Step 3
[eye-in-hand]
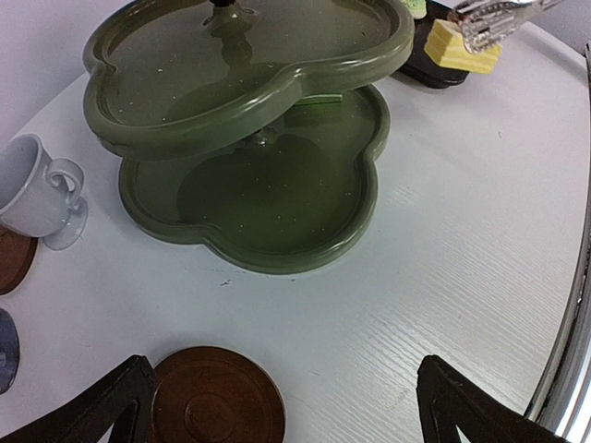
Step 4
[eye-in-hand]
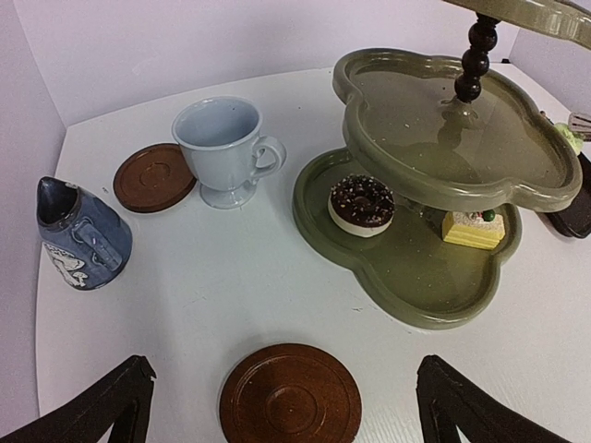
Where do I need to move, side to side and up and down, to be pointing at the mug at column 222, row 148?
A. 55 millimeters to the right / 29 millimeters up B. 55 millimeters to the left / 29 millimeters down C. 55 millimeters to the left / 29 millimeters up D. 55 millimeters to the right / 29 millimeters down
C
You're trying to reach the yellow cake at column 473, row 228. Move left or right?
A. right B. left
A
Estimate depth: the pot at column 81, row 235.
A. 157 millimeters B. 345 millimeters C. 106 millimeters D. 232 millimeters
D
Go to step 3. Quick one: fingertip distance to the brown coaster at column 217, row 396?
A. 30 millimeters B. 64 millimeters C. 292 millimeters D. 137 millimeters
D
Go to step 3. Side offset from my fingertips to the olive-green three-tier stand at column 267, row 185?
16 millimeters to the left.
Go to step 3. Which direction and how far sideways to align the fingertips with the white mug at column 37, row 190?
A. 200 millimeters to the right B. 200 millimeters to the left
B
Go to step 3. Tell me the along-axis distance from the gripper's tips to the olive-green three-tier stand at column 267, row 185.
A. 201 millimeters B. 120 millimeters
A
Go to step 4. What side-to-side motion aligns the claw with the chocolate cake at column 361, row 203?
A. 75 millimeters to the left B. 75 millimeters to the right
B
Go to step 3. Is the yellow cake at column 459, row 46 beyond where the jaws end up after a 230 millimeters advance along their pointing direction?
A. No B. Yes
A
